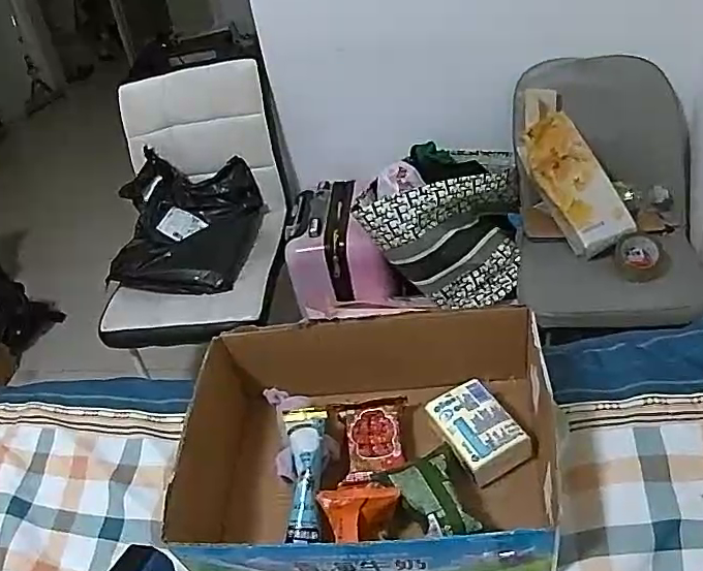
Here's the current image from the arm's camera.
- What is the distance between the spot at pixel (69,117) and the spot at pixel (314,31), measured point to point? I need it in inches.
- roughly 122.1 inches
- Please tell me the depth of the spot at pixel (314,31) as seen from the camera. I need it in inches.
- roughly 52.6 inches
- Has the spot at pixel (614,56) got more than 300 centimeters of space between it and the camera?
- no
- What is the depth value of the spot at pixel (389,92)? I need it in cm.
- roughly 140.6 centimeters
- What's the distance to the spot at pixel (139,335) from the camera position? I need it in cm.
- roughly 139.1 centimeters
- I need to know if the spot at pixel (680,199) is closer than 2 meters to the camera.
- yes
